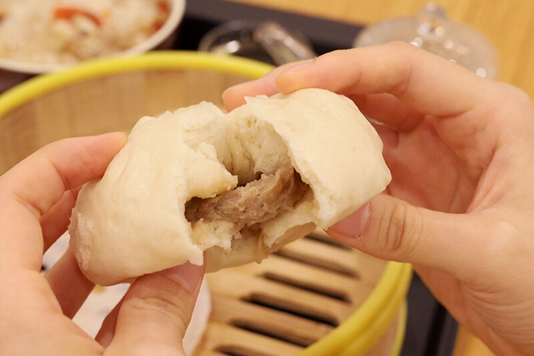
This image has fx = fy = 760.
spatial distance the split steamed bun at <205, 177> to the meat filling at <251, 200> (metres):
0.017
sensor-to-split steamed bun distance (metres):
0.226
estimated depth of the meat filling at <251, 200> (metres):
0.232
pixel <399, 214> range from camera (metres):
0.231
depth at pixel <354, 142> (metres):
0.226
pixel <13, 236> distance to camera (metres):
0.212
